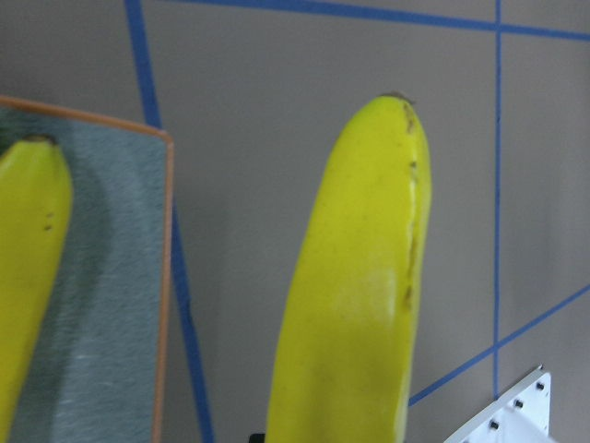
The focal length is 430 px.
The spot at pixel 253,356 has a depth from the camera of 35 cm.
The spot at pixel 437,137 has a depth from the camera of 44 cm.
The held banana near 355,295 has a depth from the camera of 11 cm.
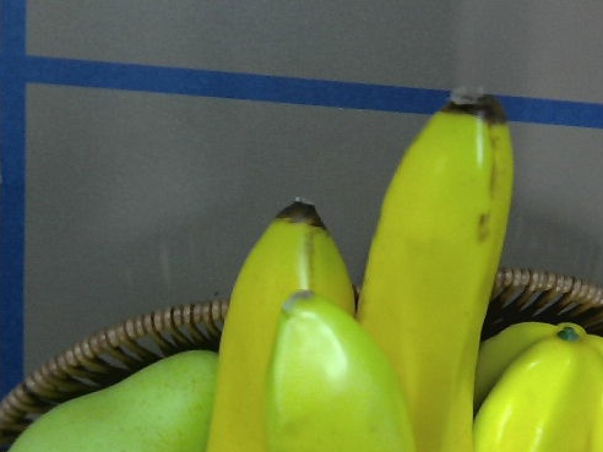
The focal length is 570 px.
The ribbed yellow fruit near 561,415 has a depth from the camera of 18 cm.
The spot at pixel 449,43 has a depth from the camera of 23 cm.
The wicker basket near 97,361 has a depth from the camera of 20 cm.
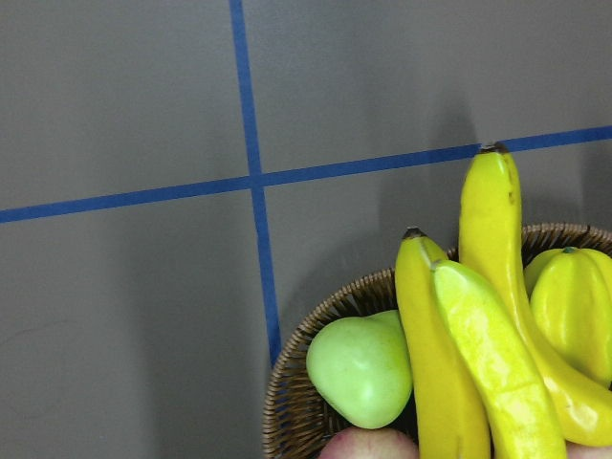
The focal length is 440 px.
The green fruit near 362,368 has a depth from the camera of 27 cm.
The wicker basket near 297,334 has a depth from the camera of 30 cm.
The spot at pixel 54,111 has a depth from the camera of 35 cm.
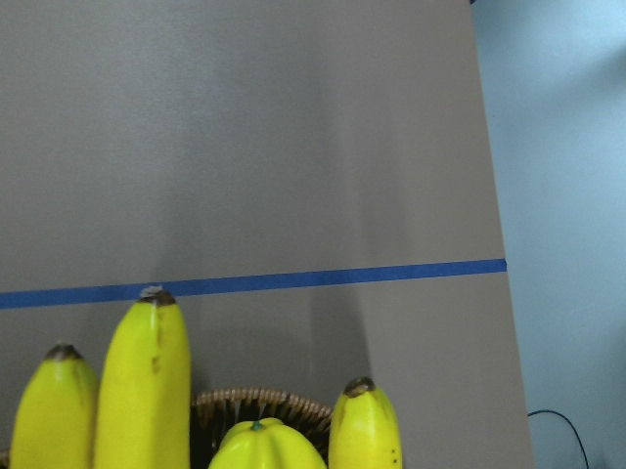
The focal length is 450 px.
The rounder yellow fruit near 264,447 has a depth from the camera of 20 cm.
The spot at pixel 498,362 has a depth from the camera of 33 cm.
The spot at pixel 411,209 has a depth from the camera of 34 cm.
